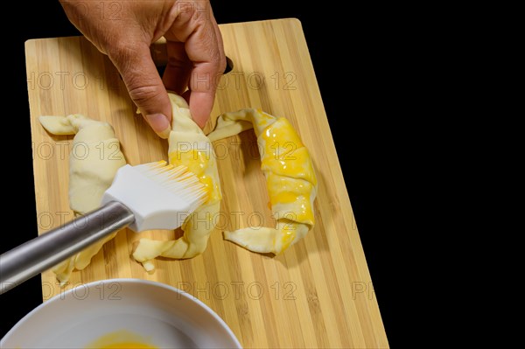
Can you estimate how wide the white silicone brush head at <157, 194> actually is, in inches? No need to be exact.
approximately 2 in
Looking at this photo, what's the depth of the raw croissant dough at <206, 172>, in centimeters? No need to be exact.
approximately 61 cm
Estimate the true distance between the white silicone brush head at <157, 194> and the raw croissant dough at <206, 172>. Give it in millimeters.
approximately 85 mm
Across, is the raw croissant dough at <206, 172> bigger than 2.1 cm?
yes
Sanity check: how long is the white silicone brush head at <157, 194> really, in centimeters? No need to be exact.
approximately 7 cm
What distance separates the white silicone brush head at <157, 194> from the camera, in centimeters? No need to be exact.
approximately 53 cm
